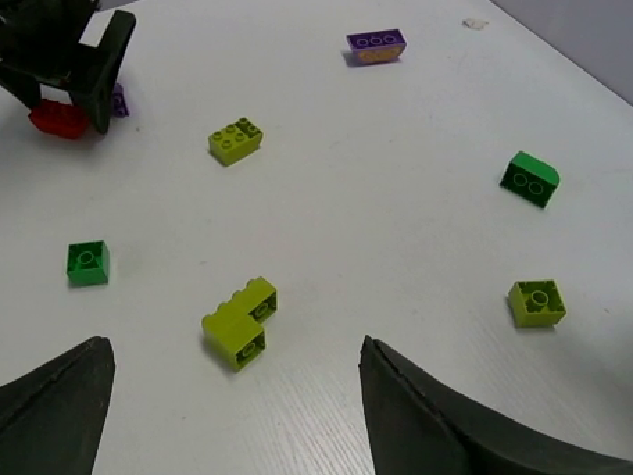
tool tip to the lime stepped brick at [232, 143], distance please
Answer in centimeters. 43
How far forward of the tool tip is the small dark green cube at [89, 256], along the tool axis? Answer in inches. 10
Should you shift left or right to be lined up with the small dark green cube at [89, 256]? left
